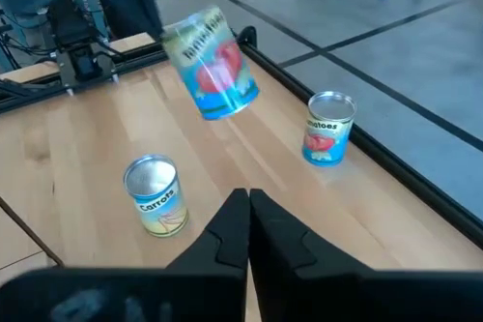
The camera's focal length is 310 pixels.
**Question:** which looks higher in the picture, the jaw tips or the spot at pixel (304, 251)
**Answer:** the jaw tips

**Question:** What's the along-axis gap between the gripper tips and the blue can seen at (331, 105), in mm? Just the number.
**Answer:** 357

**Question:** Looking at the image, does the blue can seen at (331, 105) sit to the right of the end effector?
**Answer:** yes

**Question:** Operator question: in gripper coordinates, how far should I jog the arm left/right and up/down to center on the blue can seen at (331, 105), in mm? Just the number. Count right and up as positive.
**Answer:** 153, -48

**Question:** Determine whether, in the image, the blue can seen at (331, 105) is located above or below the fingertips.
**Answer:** above

